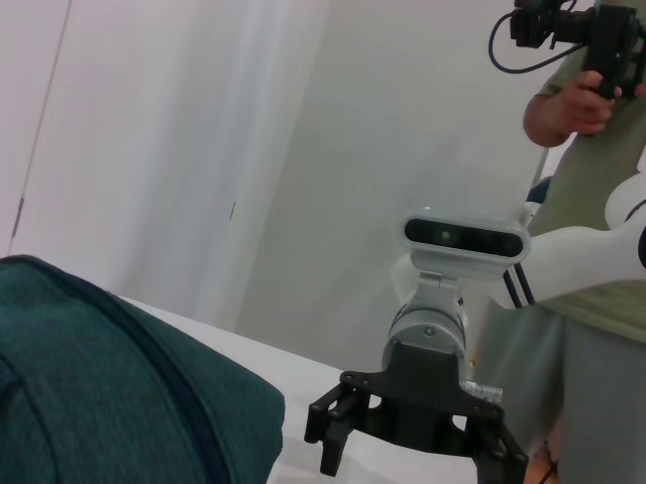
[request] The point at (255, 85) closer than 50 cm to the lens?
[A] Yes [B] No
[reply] [B] No
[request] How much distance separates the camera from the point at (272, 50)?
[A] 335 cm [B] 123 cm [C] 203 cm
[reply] [B] 123 cm
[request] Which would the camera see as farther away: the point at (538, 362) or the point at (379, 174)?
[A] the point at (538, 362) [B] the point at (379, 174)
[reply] [B] the point at (379, 174)
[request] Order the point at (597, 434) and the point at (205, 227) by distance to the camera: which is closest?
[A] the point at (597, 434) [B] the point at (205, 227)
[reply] [A] the point at (597, 434)
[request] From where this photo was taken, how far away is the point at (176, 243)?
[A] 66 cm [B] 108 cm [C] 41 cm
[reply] [B] 108 cm
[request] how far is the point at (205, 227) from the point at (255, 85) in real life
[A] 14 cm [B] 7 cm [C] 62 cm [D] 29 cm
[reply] [D] 29 cm
